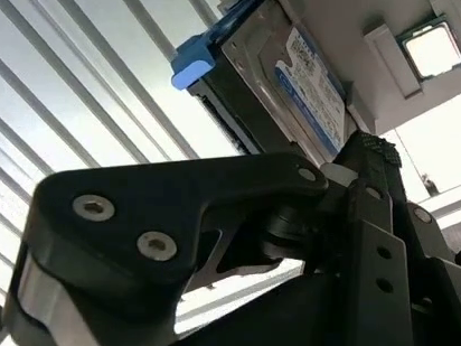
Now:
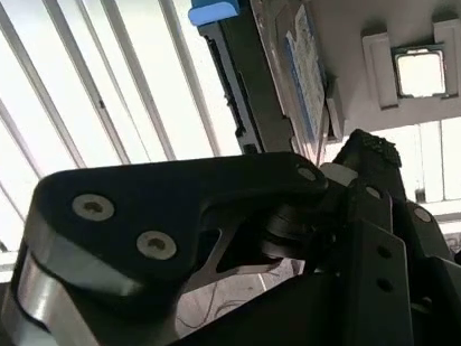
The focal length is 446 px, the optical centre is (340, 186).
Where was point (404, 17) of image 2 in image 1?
[398, 2]
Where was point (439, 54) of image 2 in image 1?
[444, 26]
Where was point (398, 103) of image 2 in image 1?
[421, 87]
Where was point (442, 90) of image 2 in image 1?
[460, 59]
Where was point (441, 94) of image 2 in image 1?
[460, 64]
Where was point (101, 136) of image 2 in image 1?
hidden
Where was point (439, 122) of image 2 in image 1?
out of view
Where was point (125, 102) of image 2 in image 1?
hidden
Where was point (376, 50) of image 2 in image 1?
[381, 44]
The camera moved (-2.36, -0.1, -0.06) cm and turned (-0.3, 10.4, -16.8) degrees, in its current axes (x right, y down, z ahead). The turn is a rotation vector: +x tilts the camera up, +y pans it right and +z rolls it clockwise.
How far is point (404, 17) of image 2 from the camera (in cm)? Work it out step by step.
In image 1: (398, 2)
Lens distortion: small
Corrected for the turn = (398, 2) rotated by (0.3, -10.4, 16.8) degrees = (368, 15)
Shift in x = 368 − 404 = -36 px
Pixels from centre = 368 − 340 = 28 px
Depth = (focal length × move right − pixels from centre × move ahead) / shift = (446 × (-2.36) − 28 × (-0.06)) / (-36) = (-1052.56 − (-1.68)) / (-36) = -1050.88 / (-36) = 29.2 cm
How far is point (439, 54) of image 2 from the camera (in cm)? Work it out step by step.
In image 1: (444, 26)
Lens distortion: small
Corrected for the turn = (444, 26) rotated by (0.3, -10.4, 16.8) degrees = (403, 53)
Shift in x = 403 − 439 = -36 px
Pixels from centre = 403 − 340 = 63 px
Depth = (focal length × move right − pixels from centre × move ahead) / shift = (446 × (-2.36) − 63 × (-0.06)) / (-36) = (-1052.56 − (-3.78)) / (-36) = -1048.78 / (-36) = 29.1 cm
